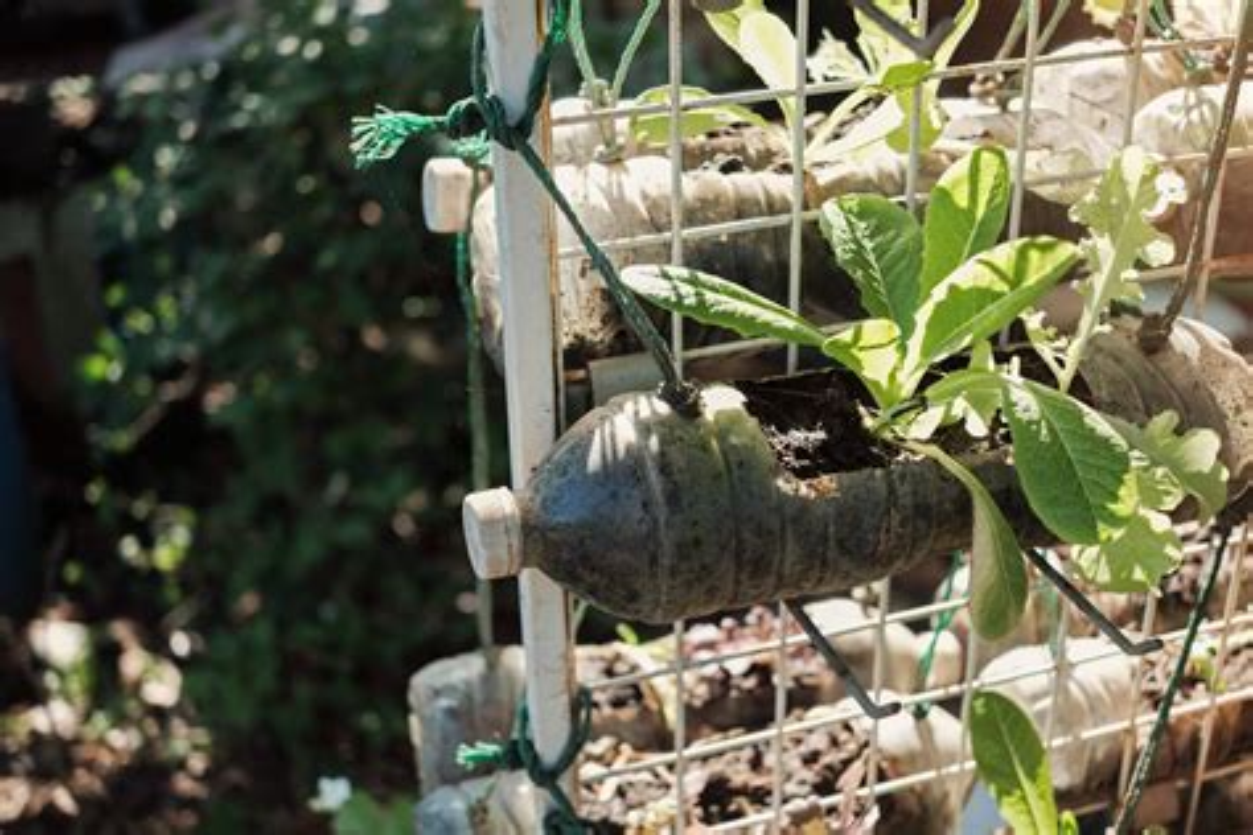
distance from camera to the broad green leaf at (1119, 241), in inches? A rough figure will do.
Around 37 in.
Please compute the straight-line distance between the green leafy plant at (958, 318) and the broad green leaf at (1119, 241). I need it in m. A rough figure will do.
Best guess: 0.07 m.
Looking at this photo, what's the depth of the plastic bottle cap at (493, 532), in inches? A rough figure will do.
That's 36 in.
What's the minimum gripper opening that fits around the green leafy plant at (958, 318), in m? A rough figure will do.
I'd estimate 0.17 m.
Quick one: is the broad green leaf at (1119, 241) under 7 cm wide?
Yes
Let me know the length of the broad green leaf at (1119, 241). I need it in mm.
87 mm.
